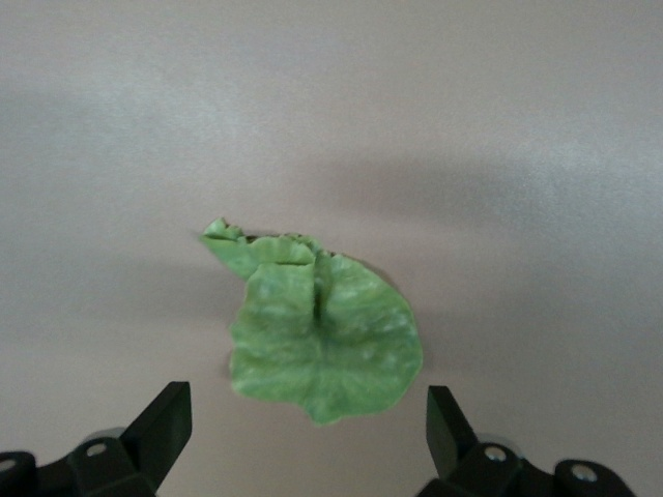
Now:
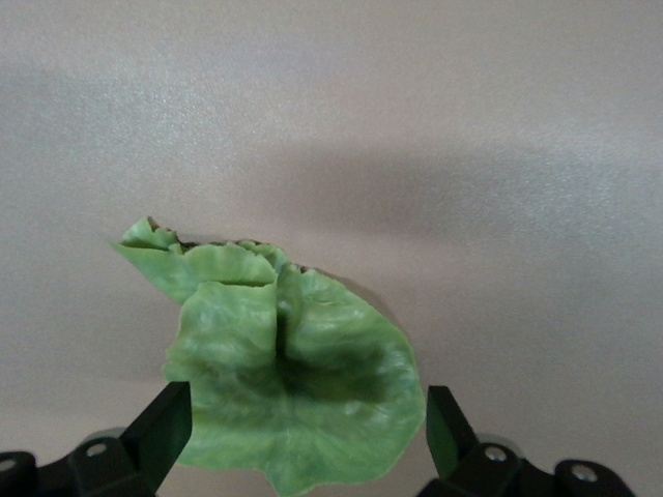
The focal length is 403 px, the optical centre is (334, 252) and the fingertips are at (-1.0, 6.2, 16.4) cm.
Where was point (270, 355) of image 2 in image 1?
[310, 315]
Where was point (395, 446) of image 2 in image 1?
[400, 384]
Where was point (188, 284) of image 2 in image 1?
[251, 265]
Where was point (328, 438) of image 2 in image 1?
[351, 377]
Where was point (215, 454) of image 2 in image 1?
[270, 388]
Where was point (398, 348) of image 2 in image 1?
[402, 312]
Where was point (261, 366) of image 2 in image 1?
[303, 323]
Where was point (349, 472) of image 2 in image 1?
[366, 404]
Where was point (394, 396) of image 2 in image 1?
[399, 346]
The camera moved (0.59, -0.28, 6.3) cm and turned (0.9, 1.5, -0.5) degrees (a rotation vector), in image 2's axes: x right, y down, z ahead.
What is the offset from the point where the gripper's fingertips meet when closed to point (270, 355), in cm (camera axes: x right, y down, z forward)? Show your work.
Same point in image 1: (310, 315)
Lens distortion: small
Corrected for the turn = (310, 315) rotated by (-0.9, -1.5, 0.5) degrees = (299, 321)
Parallax in y = 321 - 355 = -34 px
Pixels from centre = 321 - 252 = 69 px
Depth = (focal length * move down - pixels from centre * move ahead) / parallax = (403 * (-0.28) - 69 * 6.3) / (-34) = (-112.84 - 434.7) / (-34) = -547.54 / (-34) = 16.1 cm
Right of the camera = (x - centre x) * depth / focal length = (270 - 334) * 16.1 / 403 = -2.6 cm
Down from the camera = (y - centre y) * depth / focal length = (355 - 252) * 16.1 / 403 = 4.1 cm
Offset = (right, down, depth) - fingertips = (-2.6, 4.1, 16.1) - (-1.0, 6.2, 16.4) = (-1.6, -2.1, -0.3) cm
If I closed now, would that point be between the fingertips? no
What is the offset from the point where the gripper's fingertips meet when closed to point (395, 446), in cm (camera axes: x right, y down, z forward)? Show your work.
Same point in image 1: (400, 384)
Lens distortion: small
Corrected for the turn = (400, 384) rotated by (-0.9, -1.5, 0.5) degrees = (388, 391)
Parallax in y = 391 - 446 = -55 px
Pixels from centre = 391 - 252 = 139 px
Depth = (focal length * move down - pixels from centre * move ahead) / parallax = (403 * (-0.28) - 139 * 6.3) / (-55) = (-112.84 - 875.7) / (-55) = -988.54 / (-55) = 18.0 cm
Right of the camera = (x - centre x) * depth / focal length = (395 - 334) * 18.0 / 403 = 2.7 cm
Down from the camera = (y - centre y) * depth / focal length = (446 - 252) * 18.0 / 403 = 8.7 cm
Offset = (right, down, depth) - fingertips = (2.7, 8.7, 18.0) - (-1.0, 6.2, 16.4) = (3.7, 2.5, 1.6) cm
If I closed now, would that point be between the fingertips? no
